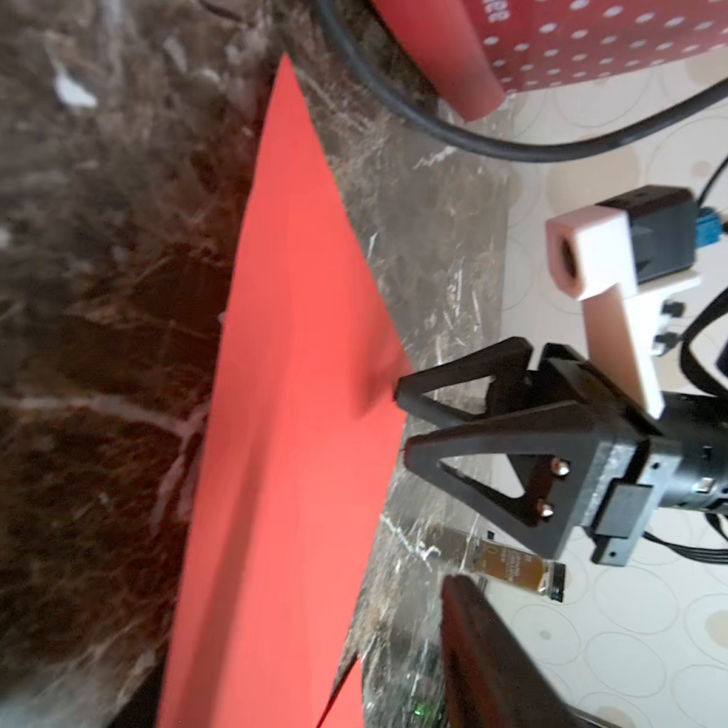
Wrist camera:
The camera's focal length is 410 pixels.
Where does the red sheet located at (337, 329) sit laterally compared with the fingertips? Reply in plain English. Around 0.1 in left.
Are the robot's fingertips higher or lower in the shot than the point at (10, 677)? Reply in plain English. The robot's fingertips are higher in the shot.
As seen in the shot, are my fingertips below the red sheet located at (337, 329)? Yes.
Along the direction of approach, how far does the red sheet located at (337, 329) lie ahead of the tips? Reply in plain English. Approximately 3.8 in.
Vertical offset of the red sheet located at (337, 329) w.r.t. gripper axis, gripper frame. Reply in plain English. Nudge it 0.9 in up.
